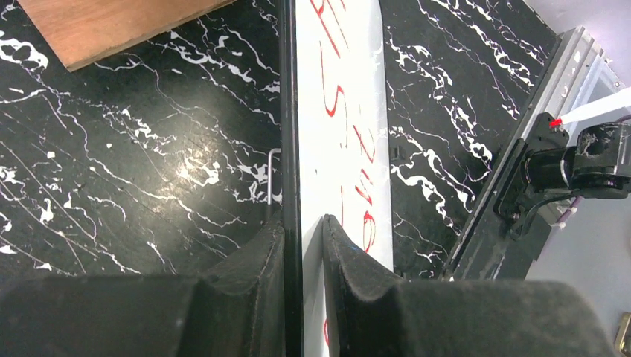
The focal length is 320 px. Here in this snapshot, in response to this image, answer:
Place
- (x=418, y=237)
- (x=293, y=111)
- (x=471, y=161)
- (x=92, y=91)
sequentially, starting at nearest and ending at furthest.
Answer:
(x=293, y=111) → (x=92, y=91) → (x=418, y=237) → (x=471, y=161)

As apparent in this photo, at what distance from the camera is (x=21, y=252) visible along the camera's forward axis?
28.5 centimetres

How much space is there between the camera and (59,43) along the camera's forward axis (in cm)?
29.4

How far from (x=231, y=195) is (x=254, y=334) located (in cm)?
30.4

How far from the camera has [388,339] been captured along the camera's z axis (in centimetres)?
3.6

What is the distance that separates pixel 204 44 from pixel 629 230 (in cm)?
76.7

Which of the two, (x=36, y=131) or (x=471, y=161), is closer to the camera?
(x=36, y=131)

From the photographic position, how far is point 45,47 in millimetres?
300

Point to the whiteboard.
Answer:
[338, 44]

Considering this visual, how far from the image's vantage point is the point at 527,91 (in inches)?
20.25

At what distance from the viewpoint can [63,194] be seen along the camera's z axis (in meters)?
0.30

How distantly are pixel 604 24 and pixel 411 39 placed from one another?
1.281 feet

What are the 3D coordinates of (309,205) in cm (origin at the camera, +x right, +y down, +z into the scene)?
(0.0, 1.0, 13.0)

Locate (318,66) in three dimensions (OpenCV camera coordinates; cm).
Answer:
(0.4, -5.4, 15.1)

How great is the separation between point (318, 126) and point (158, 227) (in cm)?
24.6

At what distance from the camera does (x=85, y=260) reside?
11.82 inches

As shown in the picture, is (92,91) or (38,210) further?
(92,91)

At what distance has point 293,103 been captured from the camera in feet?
0.40
